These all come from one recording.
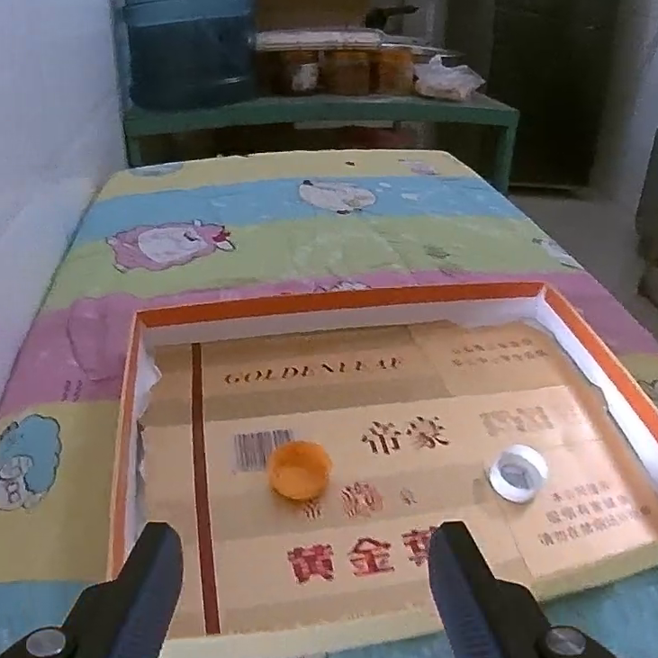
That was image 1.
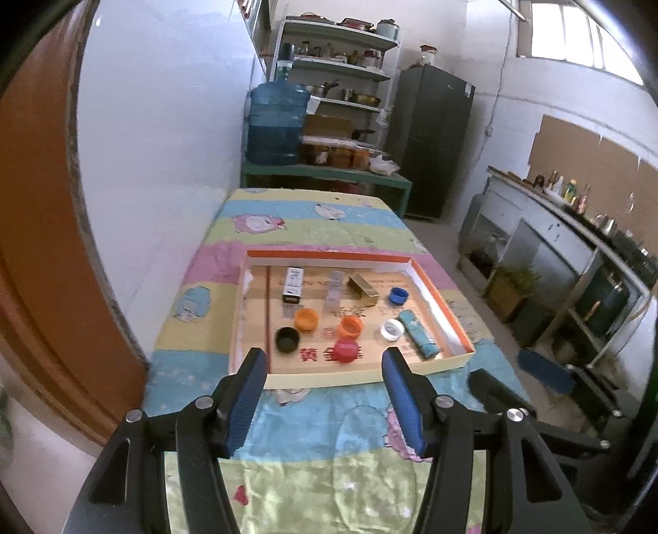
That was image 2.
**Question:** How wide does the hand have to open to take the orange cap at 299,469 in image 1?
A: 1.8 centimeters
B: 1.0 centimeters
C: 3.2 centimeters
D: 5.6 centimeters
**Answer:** C

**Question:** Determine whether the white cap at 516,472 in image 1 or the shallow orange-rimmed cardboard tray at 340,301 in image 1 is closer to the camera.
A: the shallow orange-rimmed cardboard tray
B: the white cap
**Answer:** B

